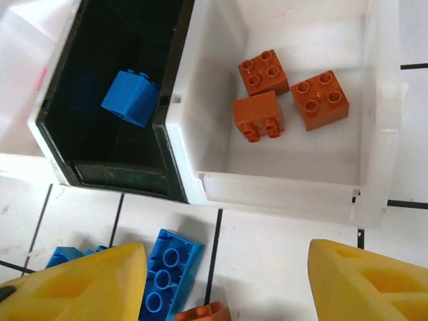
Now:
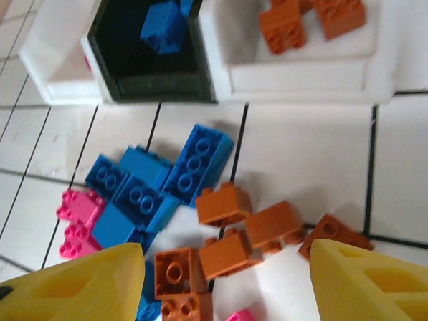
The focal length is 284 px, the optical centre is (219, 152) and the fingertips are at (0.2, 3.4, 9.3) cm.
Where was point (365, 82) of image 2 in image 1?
[353, 209]
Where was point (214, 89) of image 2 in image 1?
[185, 193]
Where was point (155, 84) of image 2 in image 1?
[119, 176]
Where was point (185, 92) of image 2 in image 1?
[152, 190]
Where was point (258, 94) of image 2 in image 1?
[234, 203]
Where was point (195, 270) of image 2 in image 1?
out of view
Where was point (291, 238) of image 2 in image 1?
out of view
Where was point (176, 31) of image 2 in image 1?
[141, 109]
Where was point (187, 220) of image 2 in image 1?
out of view
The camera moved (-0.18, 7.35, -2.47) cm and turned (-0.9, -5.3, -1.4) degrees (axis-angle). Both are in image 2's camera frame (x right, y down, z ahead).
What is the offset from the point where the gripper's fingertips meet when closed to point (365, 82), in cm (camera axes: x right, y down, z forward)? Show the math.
In image 1: (353, 209)
Lens distortion: small
Without the rotation = (353, 209) rotated by (0.9, 5.3, 1.4) degrees = (385, 211)
Disparity in y = 211 − 82 = 129 px
Pixels from centre = 211 − 152 = 59 px
Depth = (focal length × move down − pixels from centre × move ahead) / disparity = (284 × 7.35 − 59 × (-2.47)) / 129 = (2087.4 − (-145.73)) / 129 = 2233.13 / 129 = 17.3 cm
Right of the camera = (x − centre x) × depth / focal length = (365 − 219) × 17.3 / 284 = 8.9 cm
Down from the camera = (y − centre y) × depth / focal length = (82 − 152) × 17.3 / 284 = -4.3 cm
Offset = (right, down, depth) − fingertips = (8.9, -4.3, 17.3) − (0.2, 3.4, 9.3) = (8.7, -7.7, 8.0) cm
Between the fingers? no
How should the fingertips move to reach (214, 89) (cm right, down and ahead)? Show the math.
In image 1: (185, 193)
Lens distortion: small
Without the rotation = (185, 193) rotated by (0.9, 5.3, 1.4) degrees = (211, 188)
Disparity in y = 188 − 89 = 99 px
Pixels from centre = 188 − 152 = 36 px
Depth = (focal length × move down − pixels from centre × move ahead) / disparity = (284 × 7.35 − 36 × (-2.47)) / 99 = (2087.4 − (-88.92)) / 99 = 2176.32 / 99 = 22.0 cm
Right of the camera = (x − centre x) × depth / focal length = (214 − 219) × 22.0 / 284 = -0.4 cm
Down from the camera = (y − centre y) × depth / focal length = (89 − 152) × 22.0 / 284 = -4.9 cm
Offset = (right, down, depth) − fingertips = (-0.4, -4.9, 22.0) − (0.2, 3.4, 9.3) = (-0.6, -8.3, 12.7) cm
Between the fingers? no
